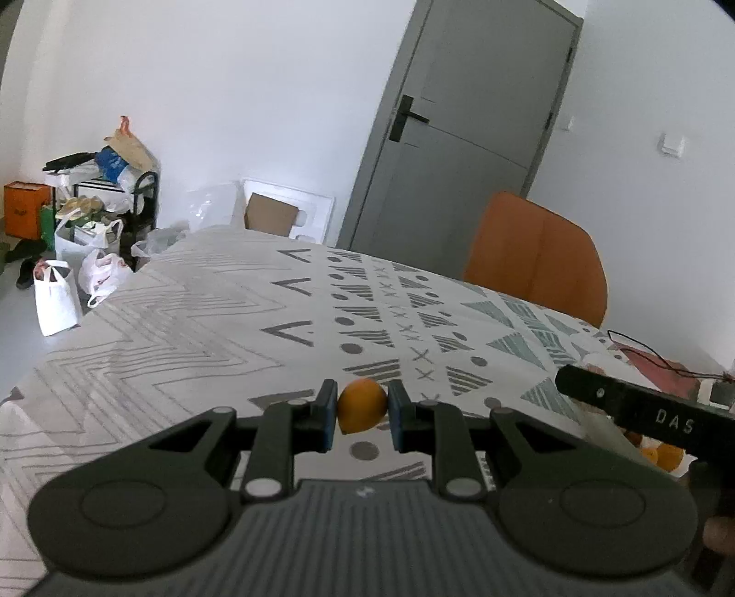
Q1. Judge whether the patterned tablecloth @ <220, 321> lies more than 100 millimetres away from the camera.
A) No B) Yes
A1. B

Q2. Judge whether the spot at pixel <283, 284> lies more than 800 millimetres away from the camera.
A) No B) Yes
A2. A

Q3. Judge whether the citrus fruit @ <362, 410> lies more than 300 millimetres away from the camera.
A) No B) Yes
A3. A

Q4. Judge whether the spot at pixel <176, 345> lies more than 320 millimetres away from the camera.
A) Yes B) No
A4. B

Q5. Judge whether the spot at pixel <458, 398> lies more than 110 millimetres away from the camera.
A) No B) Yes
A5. B

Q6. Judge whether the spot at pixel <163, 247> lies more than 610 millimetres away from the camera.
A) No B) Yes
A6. B

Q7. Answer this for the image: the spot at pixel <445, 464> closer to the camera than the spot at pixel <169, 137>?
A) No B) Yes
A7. B

